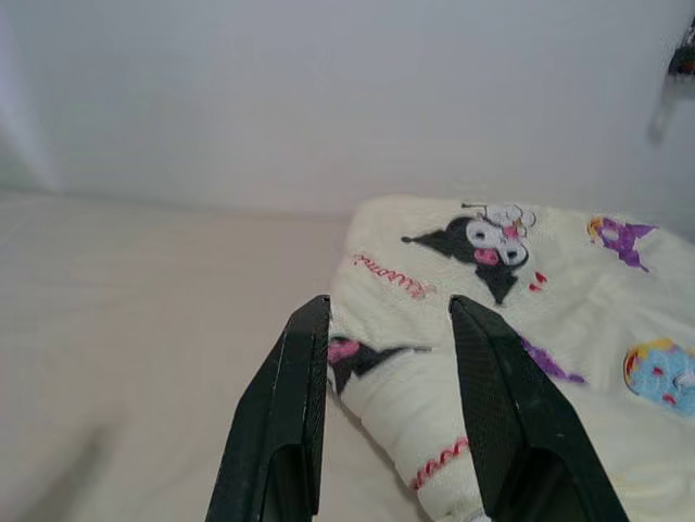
Query: Which has the larger distance to the camera, the white wall at (327, 98) or the point at (81, 483)?
Result: white wall at (327, 98)
Query: Which has the larger distance to the camera, the point at (456, 100) or the point at (253, 399)?
Result: point at (456, 100)
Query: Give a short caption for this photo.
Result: Robot gripper near a cartoon-patterned cloth
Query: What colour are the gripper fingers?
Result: Black
Query: Length of the straight line joining the point at (81, 483) and the white wall at (327, 98) (millimetres)? No need to be exact.
Result: 717
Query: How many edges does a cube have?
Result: Twelve
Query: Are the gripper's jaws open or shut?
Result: The gripper's jaws are open.
Query: Which lies at a shorter distance from the camera: the point at (239, 94) or the point at (133, 448)?
Result: point at (133, 448)
